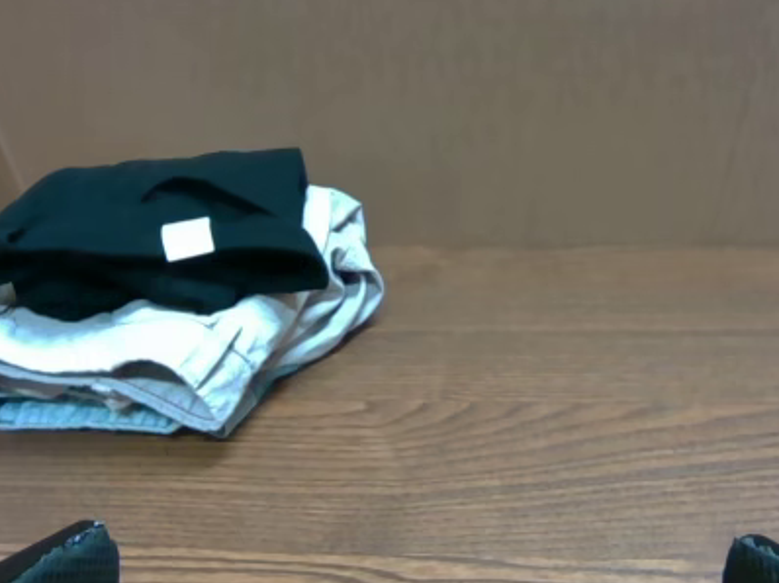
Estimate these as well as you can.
Q1. After a 50 cm push forward along its pointing axis, is the end effector still shy of the small tag? Reply YES or NO.
A1. NO

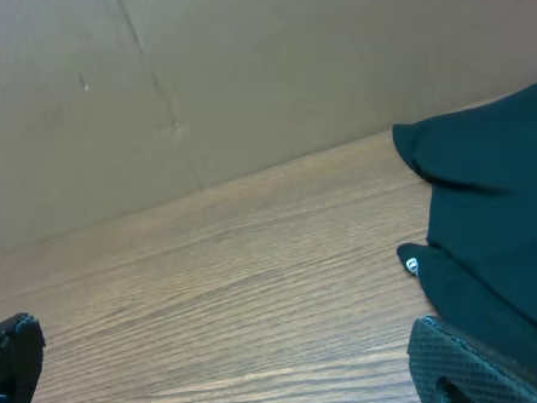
Q2. After a 20 cm push forward along its pointing axis, is the end effector still shy of the black garment located at [514, 156]? Reply YES or NO.
A2. YES

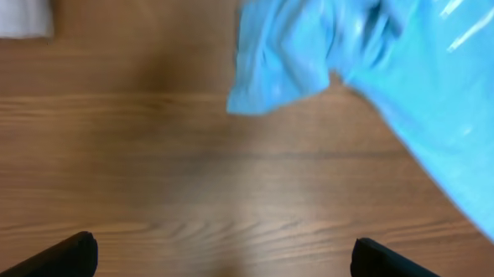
Q3. After a 7 cm push forward along its pointing axis, is the end effector still shy of the pale beige garment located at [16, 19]? Reply YES or NO.
A3. YES

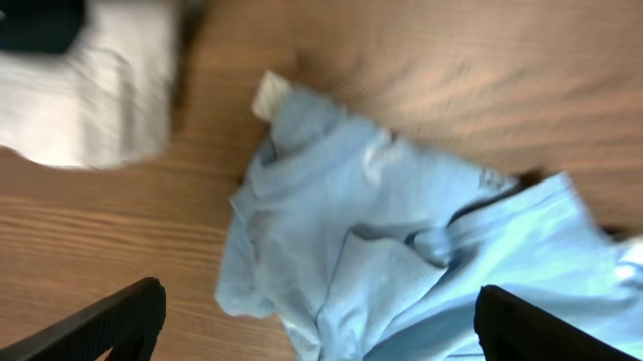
Q4. After a 10 cm push forward along its pointing axis, is the end effector still shy of the pale beige garment located at [85, 99]? Reply YES or NO.
A4. NO

